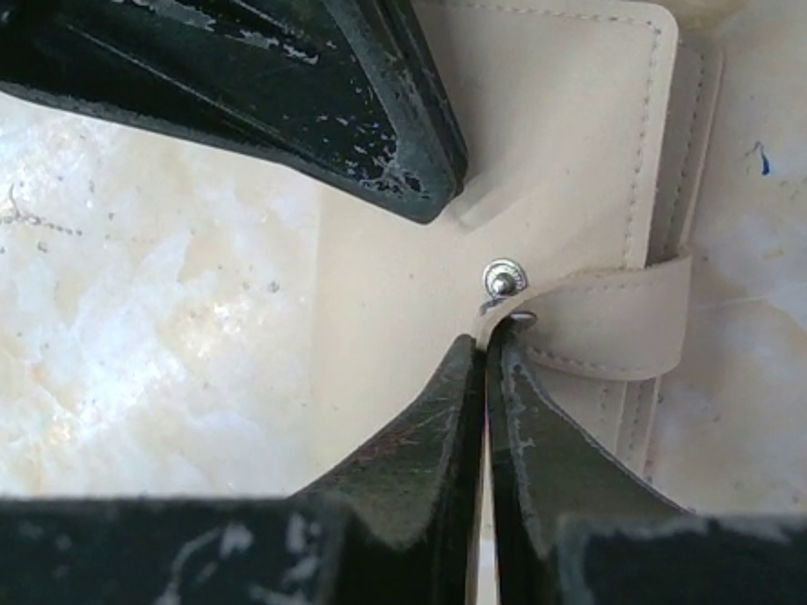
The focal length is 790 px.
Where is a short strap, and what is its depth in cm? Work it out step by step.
Position in the image: (607, 335)
Edges: (579, 273), (597, 378)
Span in the image = √((597 - 579)² + (378 - 273)²) = 107 px
Actual span ≈ 2.0 cm
Depth = focal length · actual span / span in the image = 790 · 2.0 / 107 = 14.8 cm
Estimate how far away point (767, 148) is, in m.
0.154
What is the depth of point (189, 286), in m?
0.206
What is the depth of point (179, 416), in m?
0.216
